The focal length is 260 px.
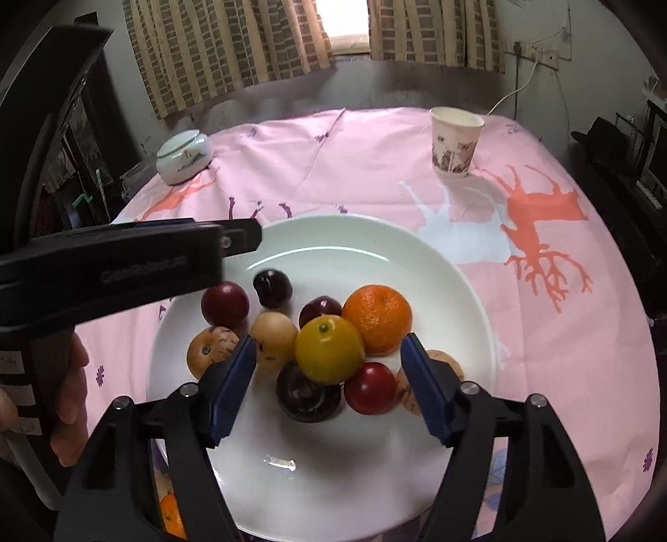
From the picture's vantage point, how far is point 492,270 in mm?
195

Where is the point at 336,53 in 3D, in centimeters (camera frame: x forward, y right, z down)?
(70.9, 2.4, -82.9)

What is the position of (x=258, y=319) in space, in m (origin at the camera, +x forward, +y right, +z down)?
(0.167, -0.048, 0.032)

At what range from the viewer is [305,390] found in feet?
0.472

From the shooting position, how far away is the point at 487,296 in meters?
0.182

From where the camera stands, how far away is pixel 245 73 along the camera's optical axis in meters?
0.731

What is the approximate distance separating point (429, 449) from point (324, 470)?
6.6 centimetres

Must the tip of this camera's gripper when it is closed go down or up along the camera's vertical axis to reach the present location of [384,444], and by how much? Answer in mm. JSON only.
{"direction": "down", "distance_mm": 71}

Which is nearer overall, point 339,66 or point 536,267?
point 536,267

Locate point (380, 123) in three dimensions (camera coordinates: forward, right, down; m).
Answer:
(0.432, 0.098, -0.290)

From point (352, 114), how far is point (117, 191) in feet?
4.990

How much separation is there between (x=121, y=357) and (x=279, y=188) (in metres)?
0.307

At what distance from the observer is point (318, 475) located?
12.5 cm

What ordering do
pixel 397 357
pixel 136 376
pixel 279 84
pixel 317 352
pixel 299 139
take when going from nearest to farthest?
1. pixel 317 352
2. pixel 397 357
3. pixel 136 376
4. pixel 299 139
5. pixel 279 84

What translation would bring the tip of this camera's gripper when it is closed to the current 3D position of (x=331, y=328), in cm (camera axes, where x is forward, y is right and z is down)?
(0.6, 0.0, -0.7)

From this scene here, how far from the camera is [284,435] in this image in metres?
0.146

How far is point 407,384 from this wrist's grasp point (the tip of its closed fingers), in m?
0.050

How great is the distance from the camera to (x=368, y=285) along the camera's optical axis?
16.5cm

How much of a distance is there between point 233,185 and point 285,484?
0.392 meters

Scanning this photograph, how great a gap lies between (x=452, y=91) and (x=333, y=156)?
2.499ft

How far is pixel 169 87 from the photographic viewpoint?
773mm

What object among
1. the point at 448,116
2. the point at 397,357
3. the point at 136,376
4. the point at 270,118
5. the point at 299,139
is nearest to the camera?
the point at 397,357

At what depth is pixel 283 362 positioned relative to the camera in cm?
16.4

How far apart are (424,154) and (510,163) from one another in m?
0.138

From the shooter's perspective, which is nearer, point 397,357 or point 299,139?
point 397,357

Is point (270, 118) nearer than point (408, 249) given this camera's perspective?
No

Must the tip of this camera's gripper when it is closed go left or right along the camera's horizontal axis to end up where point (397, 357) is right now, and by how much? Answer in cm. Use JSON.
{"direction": "right", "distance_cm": 4.6}
